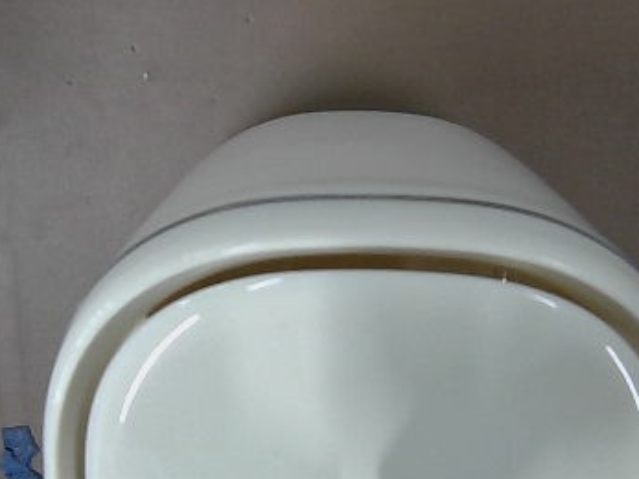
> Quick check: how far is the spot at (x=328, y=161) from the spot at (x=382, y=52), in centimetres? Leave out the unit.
9.5
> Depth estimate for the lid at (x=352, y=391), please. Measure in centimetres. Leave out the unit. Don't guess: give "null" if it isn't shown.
15.5
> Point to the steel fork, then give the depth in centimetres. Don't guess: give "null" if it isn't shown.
null
